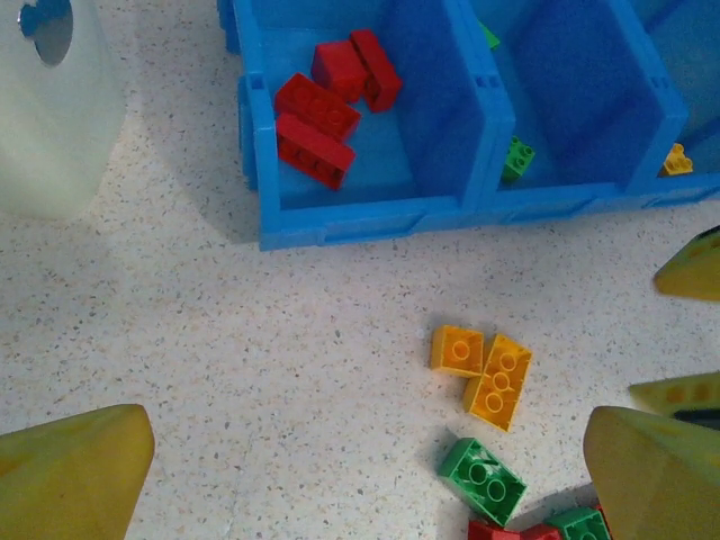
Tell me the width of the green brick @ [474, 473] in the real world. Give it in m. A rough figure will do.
0.03 metres
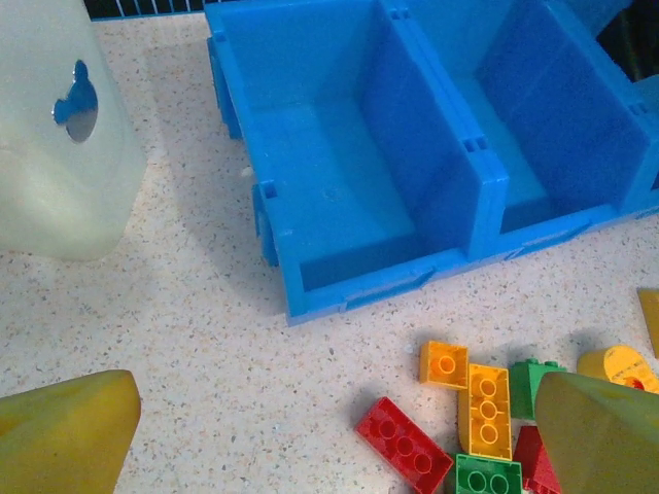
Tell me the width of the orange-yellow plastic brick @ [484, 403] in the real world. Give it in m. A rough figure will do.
0.04 metres
